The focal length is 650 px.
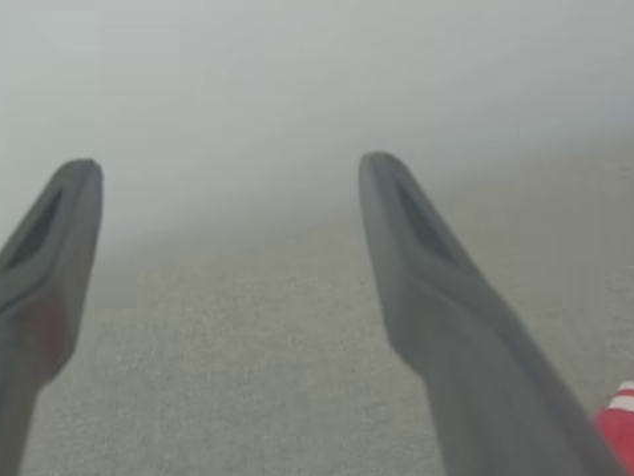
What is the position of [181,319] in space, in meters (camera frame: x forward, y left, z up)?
(0.395, 0.081, -0.048)

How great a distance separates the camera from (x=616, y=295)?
0.340 m

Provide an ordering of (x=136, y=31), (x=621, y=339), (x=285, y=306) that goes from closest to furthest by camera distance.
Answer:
(x=621, y=339)
(x=285, y=306)
(x=136, y=31)

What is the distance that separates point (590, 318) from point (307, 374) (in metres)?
0.139

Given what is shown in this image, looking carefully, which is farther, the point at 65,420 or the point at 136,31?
the point at 136,31

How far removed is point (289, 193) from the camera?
1.963ft

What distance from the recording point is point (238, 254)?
439 mm

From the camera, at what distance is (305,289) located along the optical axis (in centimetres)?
39.3

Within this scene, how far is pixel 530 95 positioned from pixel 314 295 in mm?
303

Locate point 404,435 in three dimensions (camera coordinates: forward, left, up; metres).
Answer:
(0.301, -0.037, -0.083)

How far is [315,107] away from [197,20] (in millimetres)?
125

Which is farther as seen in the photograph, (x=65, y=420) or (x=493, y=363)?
(x=65, y=420)

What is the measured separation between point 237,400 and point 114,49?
308 millimetres

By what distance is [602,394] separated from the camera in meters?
0.298

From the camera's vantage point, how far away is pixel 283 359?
1.153 feet

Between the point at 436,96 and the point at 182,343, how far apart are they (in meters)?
0.312

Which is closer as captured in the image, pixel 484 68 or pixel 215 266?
pixel 215 266

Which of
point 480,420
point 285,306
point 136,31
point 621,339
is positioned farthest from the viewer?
point 136,31

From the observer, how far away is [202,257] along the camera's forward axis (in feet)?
1.461

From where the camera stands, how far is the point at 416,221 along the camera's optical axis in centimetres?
9.2

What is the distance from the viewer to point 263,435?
1.037ft

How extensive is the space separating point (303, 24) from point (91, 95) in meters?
0.187

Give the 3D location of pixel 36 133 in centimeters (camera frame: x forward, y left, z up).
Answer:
(53.4, 24.0, 8.8)
